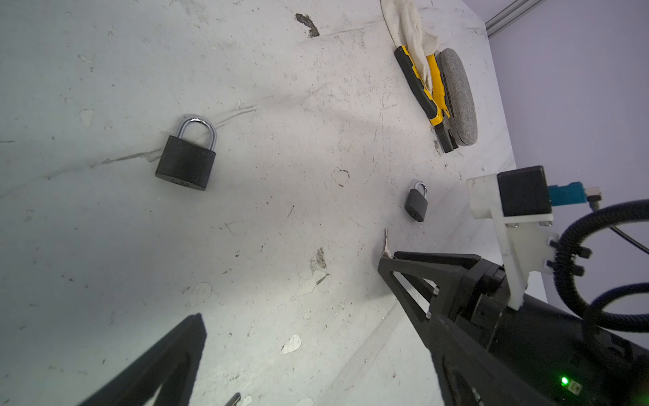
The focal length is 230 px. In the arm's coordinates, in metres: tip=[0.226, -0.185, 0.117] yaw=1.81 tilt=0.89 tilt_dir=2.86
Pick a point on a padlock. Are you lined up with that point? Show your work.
Padlock: at (186, 164)
Spot straight below the gripper: (247, 303)
Gap right in the image: about -0.054 m
Gap up in the image: about 0.090 m
Image right, in the arm's axes = (cos(yaw), sin(yaw)) = (cos(1.81), sin(1.81)) = (-0.237, 0.972)
Image up, in the arm's axes = (-sin(yaw), cos(yaw)) = (-0.972, -0.237)
Move = gap right * image right + gap up * image up = -0.054 * (-0.237, 0.972) + 0.090 * (-0.972, -0.237) = (-0.075, -0.074) m
New position = tip + move = (0.226, -0.185) + (-0.075, -0.074) = (0.151, -0.259) m
Length of the move = sqrt((-0.075)^2 + (-0.074)^2) = 0.105 m
Lined up (within 0.02 m)? 0.105 >= 0.02, so no
